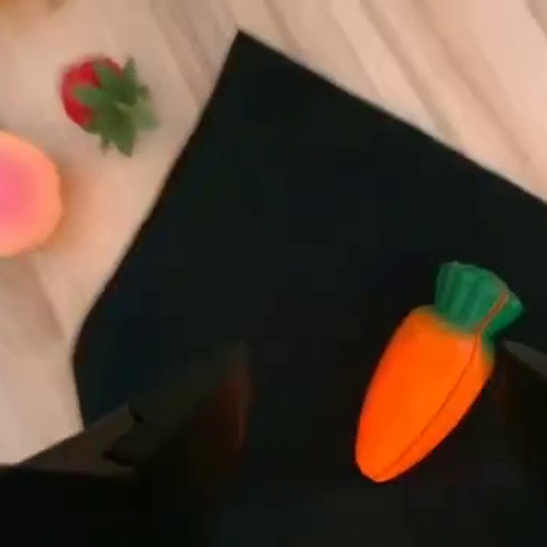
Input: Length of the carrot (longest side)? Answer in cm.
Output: about 9.3cm
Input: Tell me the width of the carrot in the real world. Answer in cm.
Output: about 3.9cm
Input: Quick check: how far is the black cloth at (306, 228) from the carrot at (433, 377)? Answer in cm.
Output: about 8.3cm
